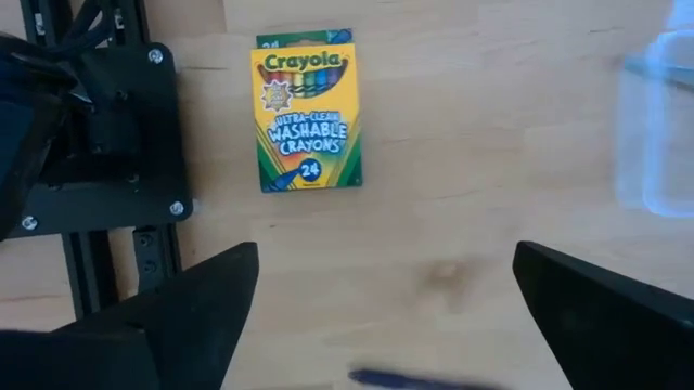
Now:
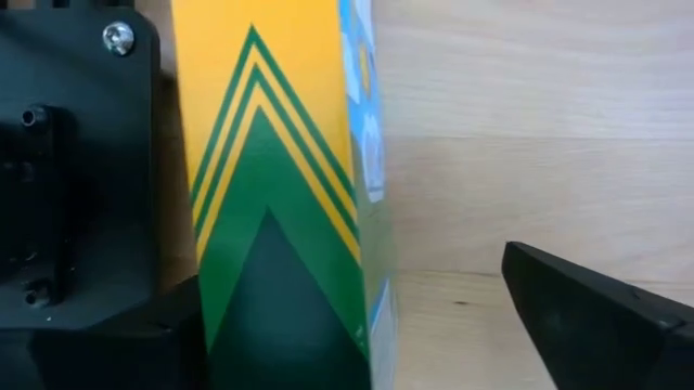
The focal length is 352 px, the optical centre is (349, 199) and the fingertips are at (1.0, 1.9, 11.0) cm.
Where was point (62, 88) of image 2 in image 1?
[130, 79]
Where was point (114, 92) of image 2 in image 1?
[152, 79]
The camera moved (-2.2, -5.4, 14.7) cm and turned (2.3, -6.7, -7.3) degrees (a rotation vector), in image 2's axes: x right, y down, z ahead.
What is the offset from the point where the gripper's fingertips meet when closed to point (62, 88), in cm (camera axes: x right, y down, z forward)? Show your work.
Match in image 1: (130, 79)
Lens distortion: small
With the camera's turn undone = (130, 79) rotated by (-2.3, 6.7, 7.3) degrees = (200, 79)
Parallax in x = 200 − 62 = 138 px
Pixels from centre = 200 − 349 = -149 px
Depth = (focal length × move right − pixels from centre × move ahead) ÷ parallax = (352 × (-2.2) − (-149) × 14.7) ÷ 138 = (-774.4 − (-2190.3)) ÷ 138 = 1415.9 ÷ 138 = 10.3 cm
Right of the camera = (x − centre x) × depth ÷ focal length = (62 − 349) × 10.3 ÷ 352 = -8.4 cm
Down from the camera = (y − centre y) × depth ÷ focal length = (88 − 199) × 10.3 ÷ 352 = -3.2 cm
Offset = (right, down, depth) − fingertips = (-8.4, -3.2, 10.3) − (1.0, 1.9, 11.0) = (-9.4, -5.1, -0.7) cm
Between the fingers? no
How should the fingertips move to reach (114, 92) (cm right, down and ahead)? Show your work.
Match in image 1: (152, 79)
Lens distortion: small
With the camera's turn undone = (152, 79) rotated by (-2.3, 6.7, 7.3) degrees = (220, 81)
Parallax in x = 220 − 114 = 106 px
Pixels from centre = 220 − 349 = -129 px
Depth = (focal length × move right − pixels from centre × move ahead) ÷ parallax = (352 × (-2.2) − (-129) × 14.7) ÷ 106 = (-774.4 − (-1896.3)) ÷ 106 = 1121.9 ÷ 106 = 10.6 cm
Right of the camera ≈ -7.2 cm
Down from the camera ≈ -3.3 cm
Offset = (right, down, depth) − fingertips = (-7.2, -3.3, 10.6) − (1.0, 1.9, 11.0) = (-8.2, -5.2, -0.4) cm
Between the fingers? no
